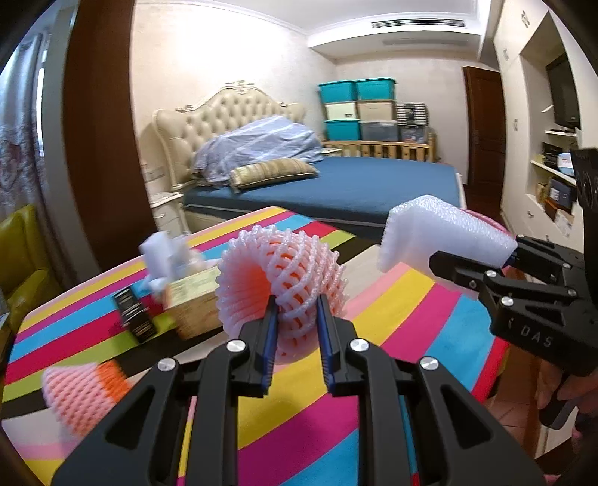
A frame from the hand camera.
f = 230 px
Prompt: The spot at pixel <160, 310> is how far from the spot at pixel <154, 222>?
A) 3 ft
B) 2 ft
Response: B) 2 ft

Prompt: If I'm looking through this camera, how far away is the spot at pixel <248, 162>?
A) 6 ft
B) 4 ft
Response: A) 6 ft

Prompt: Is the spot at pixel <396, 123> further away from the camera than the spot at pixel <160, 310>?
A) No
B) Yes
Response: B) Yes

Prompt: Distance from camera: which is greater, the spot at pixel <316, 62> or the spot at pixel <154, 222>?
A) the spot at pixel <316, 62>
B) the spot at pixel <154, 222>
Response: A) the spot at pixel <316, 62>

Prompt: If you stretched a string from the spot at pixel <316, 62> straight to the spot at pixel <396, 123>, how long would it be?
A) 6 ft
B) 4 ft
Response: A) 6 ft

